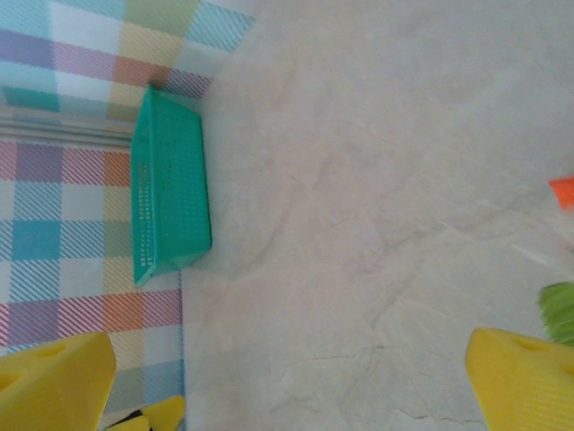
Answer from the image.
please estimate depth for point [177, 142]
Answer in m. Format: JSON
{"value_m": 0.638}
please estimate depth for point [526, 39]
Answer in m. Format: JSON
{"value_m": 0.193}
please estimate depth for point [49, 234]
Answer in m. Format: JSON
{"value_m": 0.778}
please estimate depth for point [54, 278]
Answer in m. Format: JSON
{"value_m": 0.769}
please estimate depth for point [82, 230]
Answer in m. Format: JSON
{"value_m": 0.813}
